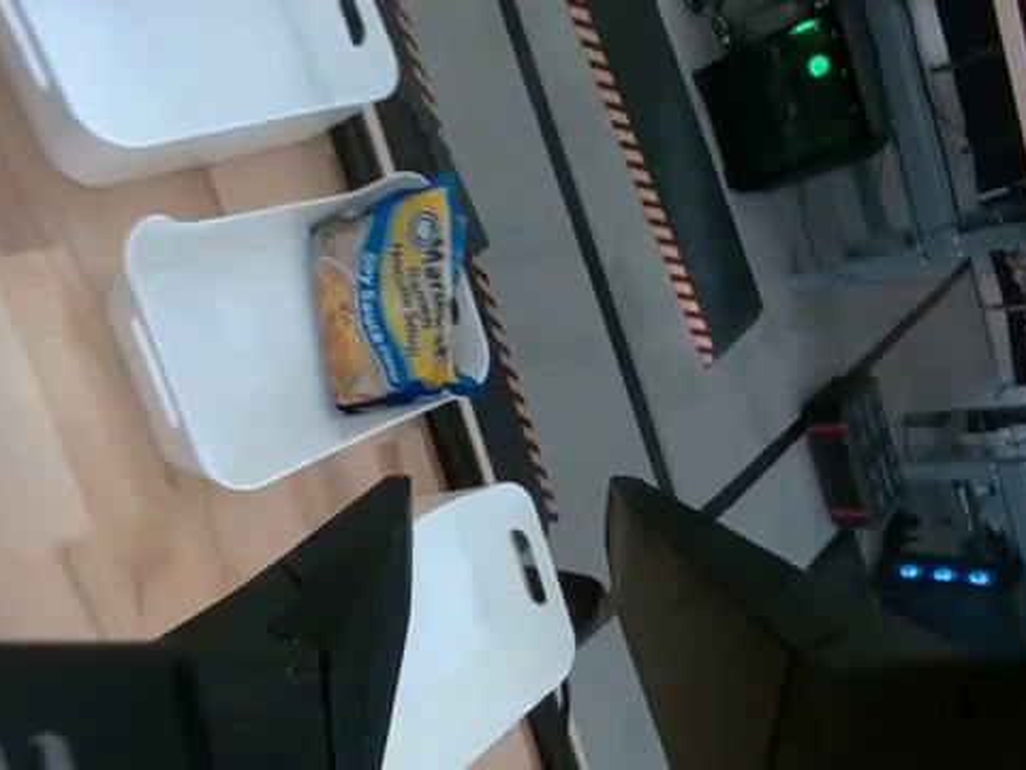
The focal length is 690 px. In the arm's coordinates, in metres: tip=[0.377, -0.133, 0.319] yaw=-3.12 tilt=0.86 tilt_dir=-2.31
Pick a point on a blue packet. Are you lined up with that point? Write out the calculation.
Blue packet: pixel (392, 289)
Where the gripper would land if lowered straight down: (80, 532)
Error right in the picture ≈ 0.137 m
Error up in the picture ≈ 0.142 m
Picture right, in the arm's axes = (cos(yaw), sin(yaw)) = (cos(-3.12), sin(-3.12)) = (-1.000, -0.022)
Picture up, in the arm's axes = (-sin(yaw), cos(yaw)) = (0.022, -1.000)
Move = error right × picture right + error up × picture up = 0.137 × (-1.000, -0.022) + 0.142 × (0.022, -1.000) = (-0.134, -0.145) m
Target = tip + move = (0.377, -0.133) + (-0.134, -0.145) = (0.243, -0.278) m
Length of the move = √((-0.134)² + (-0.145)²) = 0.197 m
Lined up (within 0.02 m)? 0.197 ≥ 0.02, so no
